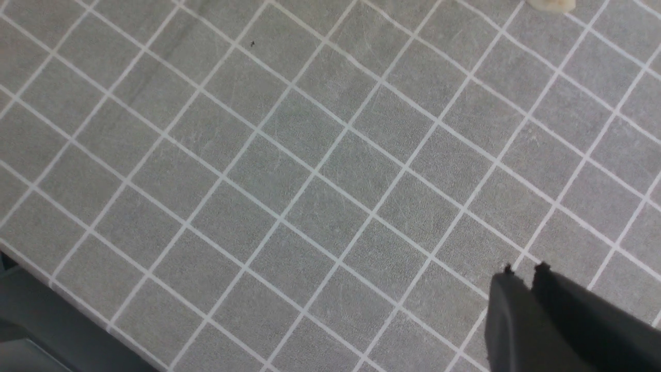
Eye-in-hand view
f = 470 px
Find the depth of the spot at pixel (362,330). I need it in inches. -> Approximately 12.2in.
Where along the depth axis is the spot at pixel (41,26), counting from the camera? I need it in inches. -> Approximately 12.8in.
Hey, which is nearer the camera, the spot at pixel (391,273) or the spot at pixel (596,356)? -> The spot at pixel (596,356).
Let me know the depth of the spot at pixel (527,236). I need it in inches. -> Approximately 12.6in.
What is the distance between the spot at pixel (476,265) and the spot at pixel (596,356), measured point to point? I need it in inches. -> Approximately 9.5in.
